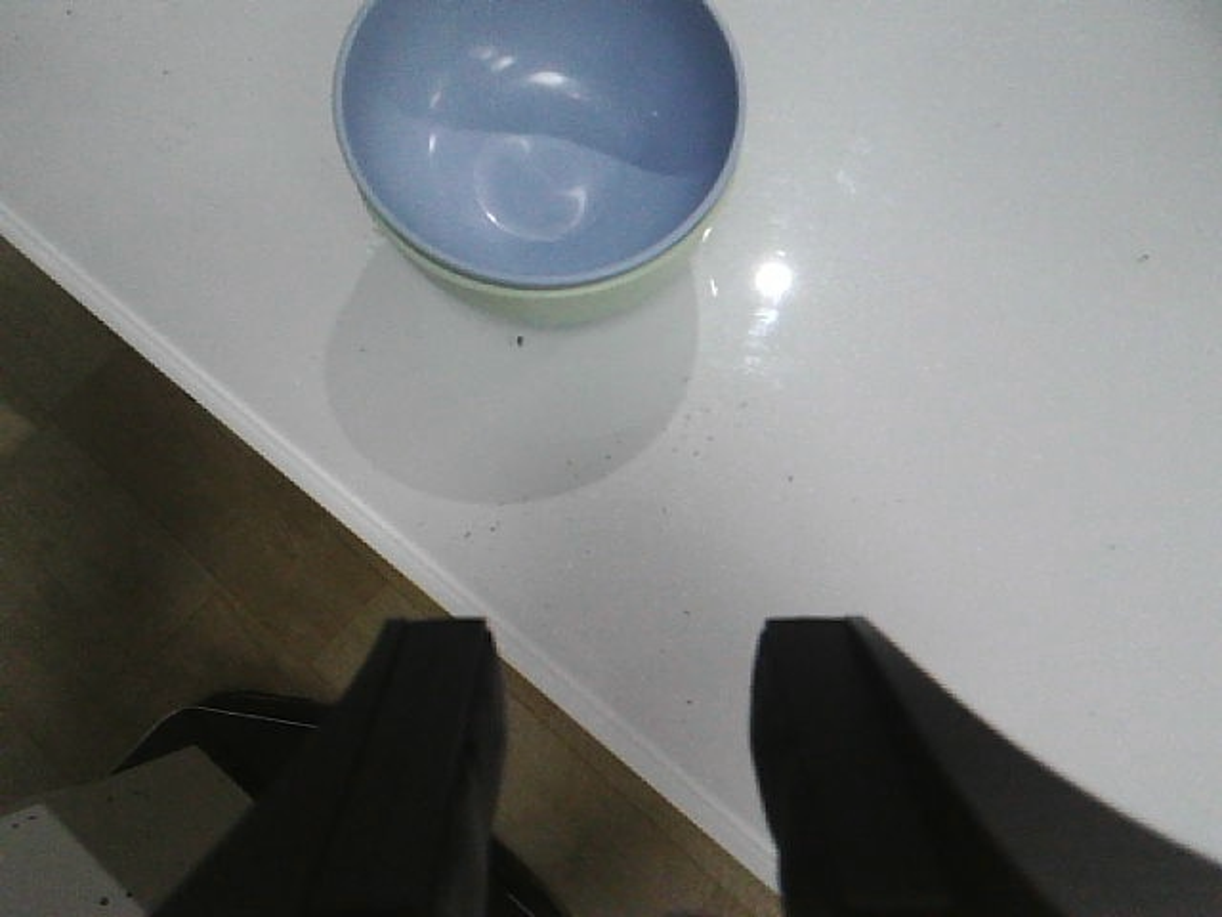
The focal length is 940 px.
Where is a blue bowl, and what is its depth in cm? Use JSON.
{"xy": [541, 144], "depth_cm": 37.6}
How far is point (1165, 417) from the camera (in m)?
0.34
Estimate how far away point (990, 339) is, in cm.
35.7
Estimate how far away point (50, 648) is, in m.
1.10
